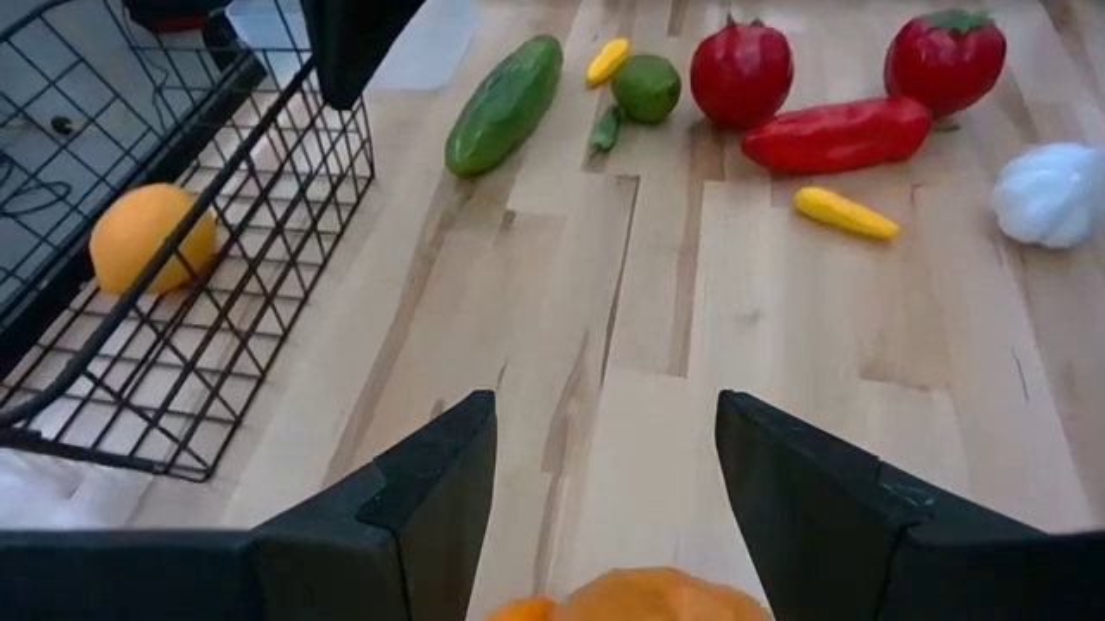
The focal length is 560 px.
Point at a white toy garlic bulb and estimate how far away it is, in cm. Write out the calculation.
Position in the image: (1045, 195)
Endpoints: (1048, 145), (1048, 245)
Size in the image = 245 - 145 = 100 px
Physical size ~ 5.6 cm
Depth = focal length * physical size / size in the image = 560 * 5.6 / 100 = 31.4 cm
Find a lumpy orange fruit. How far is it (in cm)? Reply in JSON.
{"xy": [135, 225], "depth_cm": 33.0}
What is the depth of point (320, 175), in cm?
42.5
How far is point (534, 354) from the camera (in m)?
0.317
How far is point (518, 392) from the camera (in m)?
0.304
